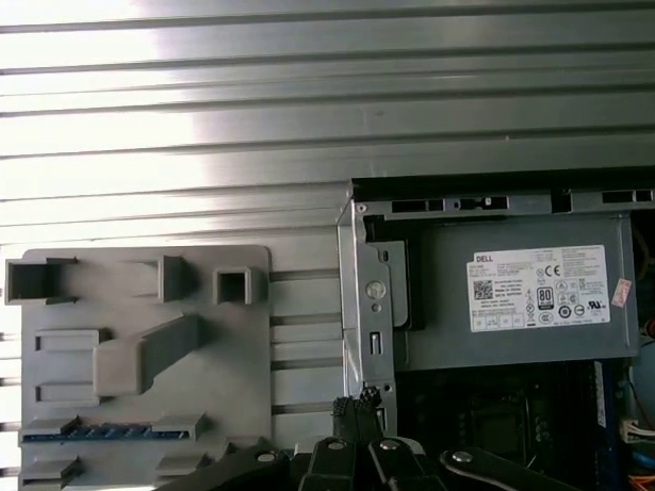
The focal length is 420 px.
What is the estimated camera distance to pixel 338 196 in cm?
38.3

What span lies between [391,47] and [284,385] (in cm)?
32.3

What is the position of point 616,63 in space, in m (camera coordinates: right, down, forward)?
(0.270, -0.170, 0.392)

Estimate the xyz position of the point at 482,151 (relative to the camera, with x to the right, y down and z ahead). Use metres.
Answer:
(0.143, -0.086, 0.387)

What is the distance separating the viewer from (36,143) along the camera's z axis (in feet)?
1.247

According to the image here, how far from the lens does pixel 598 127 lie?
0.390 metres

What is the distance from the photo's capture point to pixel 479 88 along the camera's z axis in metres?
0.389

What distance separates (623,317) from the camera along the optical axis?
8.95 inches

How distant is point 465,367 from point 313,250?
0.614ft

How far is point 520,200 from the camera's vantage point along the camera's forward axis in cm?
21.8

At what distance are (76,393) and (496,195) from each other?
1.198 ft

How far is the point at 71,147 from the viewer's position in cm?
38.0

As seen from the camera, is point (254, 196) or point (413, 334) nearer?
point (413, 334)

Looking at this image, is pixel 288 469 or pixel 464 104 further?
pixel 464 104

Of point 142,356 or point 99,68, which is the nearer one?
point 142,356

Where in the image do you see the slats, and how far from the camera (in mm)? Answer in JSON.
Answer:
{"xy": [202, 118], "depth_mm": 384}

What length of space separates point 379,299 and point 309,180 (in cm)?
19.8

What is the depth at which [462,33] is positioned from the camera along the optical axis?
0.391 metres
